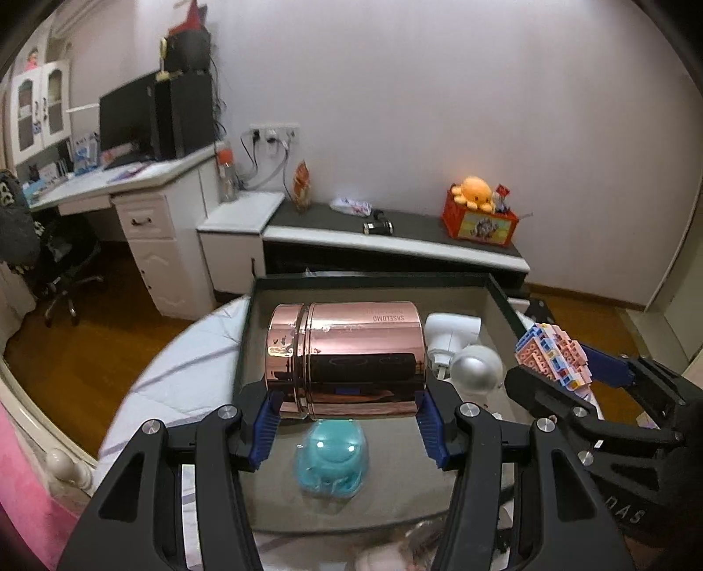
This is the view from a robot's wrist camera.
The rose-gold tin at x=338, y=359: how wide? A rough figure will do. Answer: 5 cm
Depth estimate for the rose-gold tin at x=338, y=359, please. A rough figure will do. Answer: 8 cm
